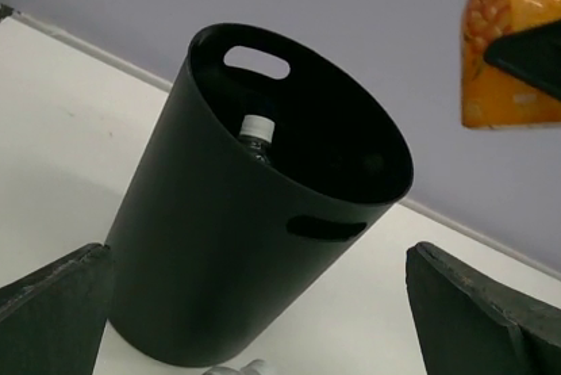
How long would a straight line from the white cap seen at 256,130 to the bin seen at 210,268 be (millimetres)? 156 millimeters
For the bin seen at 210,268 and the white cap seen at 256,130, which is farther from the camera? the white cap
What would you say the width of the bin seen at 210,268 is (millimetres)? 169 millimeters
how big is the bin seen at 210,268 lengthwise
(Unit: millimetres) 300 millimeters
